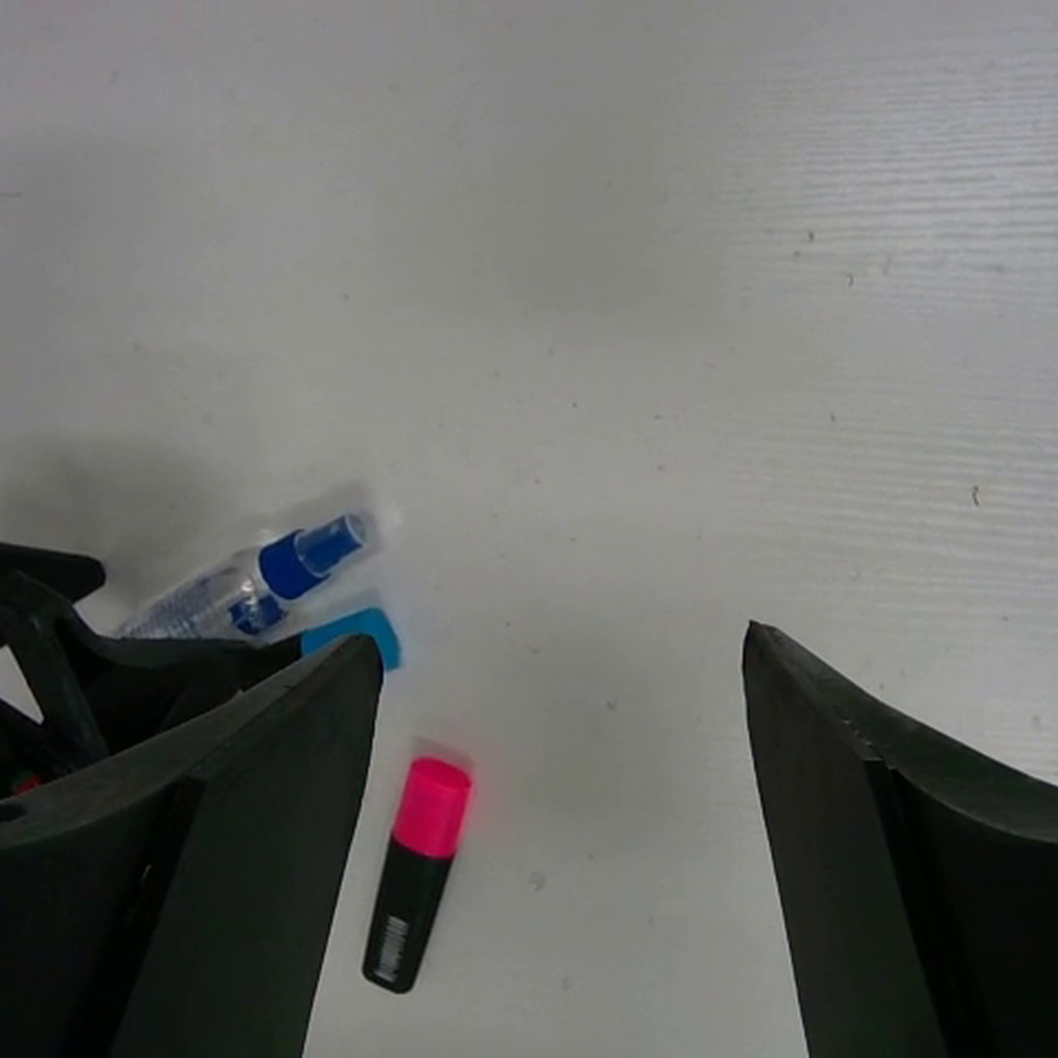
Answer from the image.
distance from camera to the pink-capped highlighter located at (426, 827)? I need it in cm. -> 33.7
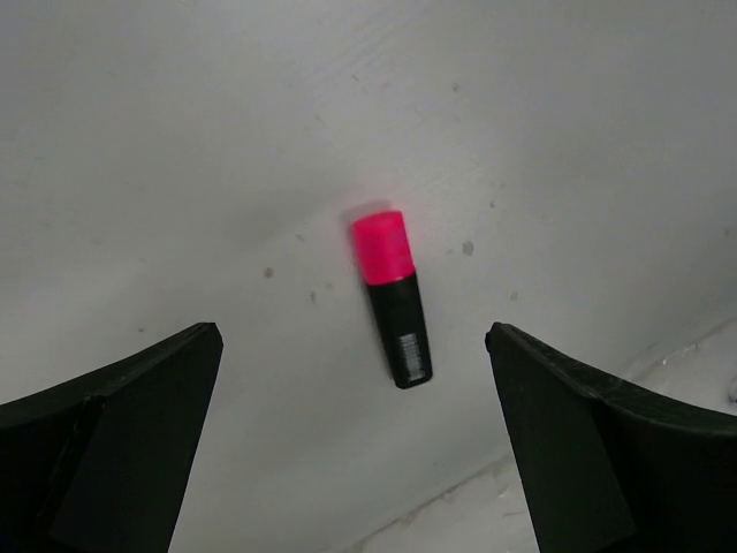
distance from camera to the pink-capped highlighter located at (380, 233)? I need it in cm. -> 21.9
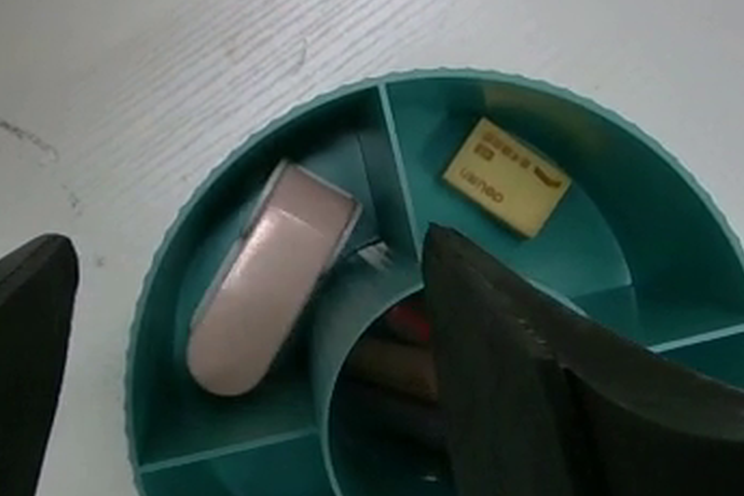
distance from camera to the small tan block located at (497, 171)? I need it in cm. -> 24.1
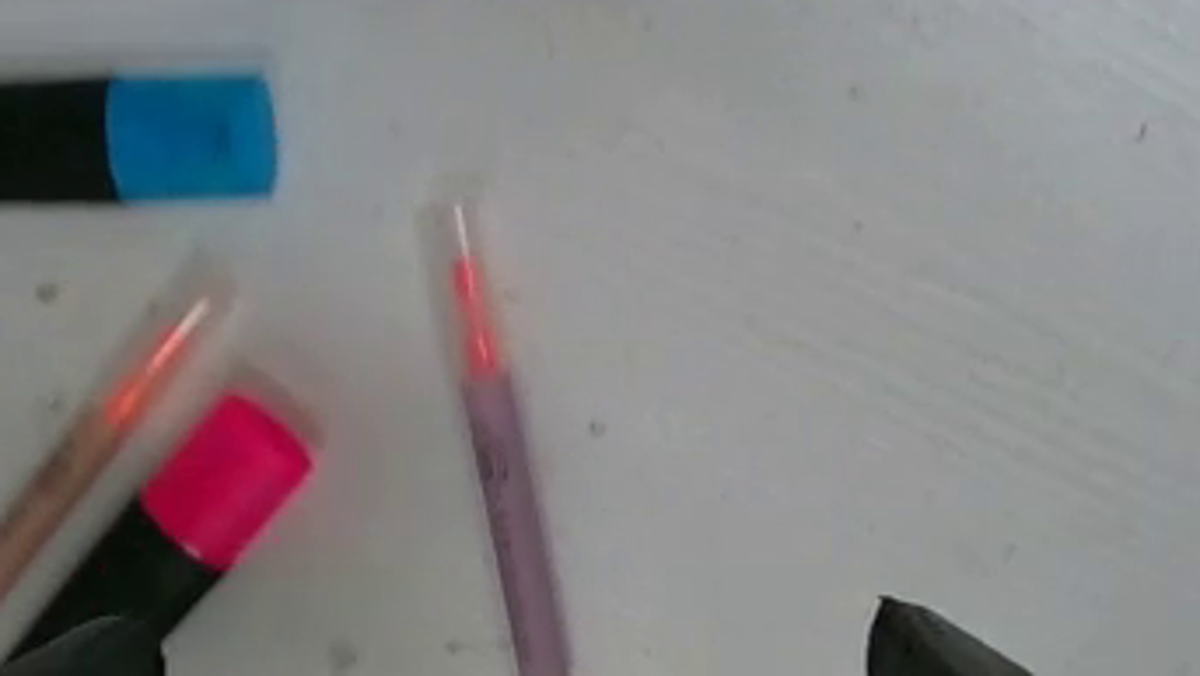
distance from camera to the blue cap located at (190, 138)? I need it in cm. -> 28.7
